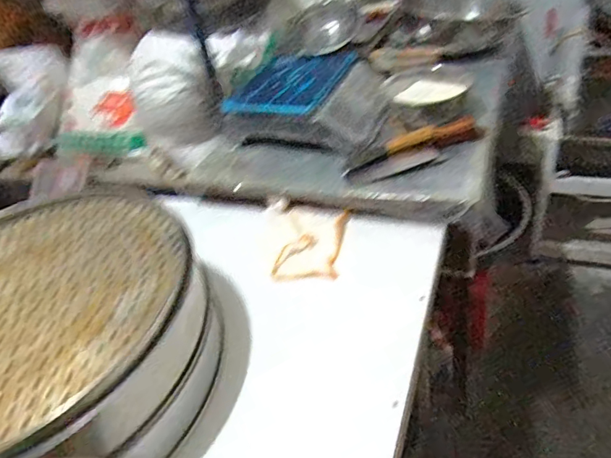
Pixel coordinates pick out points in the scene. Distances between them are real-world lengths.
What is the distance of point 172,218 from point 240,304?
0.190 m

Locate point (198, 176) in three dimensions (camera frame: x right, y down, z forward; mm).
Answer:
(-251, -124, 1136)

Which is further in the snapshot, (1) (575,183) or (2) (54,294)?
(1) (575,183)

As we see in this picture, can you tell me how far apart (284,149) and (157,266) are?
0.505 meters

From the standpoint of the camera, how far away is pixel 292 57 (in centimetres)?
132.1

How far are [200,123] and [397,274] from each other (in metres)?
0.944

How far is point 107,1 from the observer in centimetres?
164.4

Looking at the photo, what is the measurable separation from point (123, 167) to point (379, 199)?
123.9 centimetres

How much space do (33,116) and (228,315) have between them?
140.9 cm

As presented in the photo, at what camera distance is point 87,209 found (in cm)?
88.9

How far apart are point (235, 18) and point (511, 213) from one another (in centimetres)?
111.9

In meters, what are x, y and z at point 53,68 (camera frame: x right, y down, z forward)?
(-0.909, -0.580, 1.742)

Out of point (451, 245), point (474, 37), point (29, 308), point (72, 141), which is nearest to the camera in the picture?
point (29, 308)

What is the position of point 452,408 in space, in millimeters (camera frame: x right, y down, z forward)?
(404, 492, 1325)

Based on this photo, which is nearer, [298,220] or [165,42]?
[298,220]

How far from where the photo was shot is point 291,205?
1008mm

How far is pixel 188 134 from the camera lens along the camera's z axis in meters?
1.573

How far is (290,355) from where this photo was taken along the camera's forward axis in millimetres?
812

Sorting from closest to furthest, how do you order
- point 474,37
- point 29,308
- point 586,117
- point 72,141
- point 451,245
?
point 29,308 → point 451,245 → point 474,37 → point 586,117 → point 72,141

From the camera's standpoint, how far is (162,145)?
1611 mm

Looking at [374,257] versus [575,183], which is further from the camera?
[575,183]

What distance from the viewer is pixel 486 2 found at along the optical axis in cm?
143.5

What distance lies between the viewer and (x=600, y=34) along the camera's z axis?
1.411 m
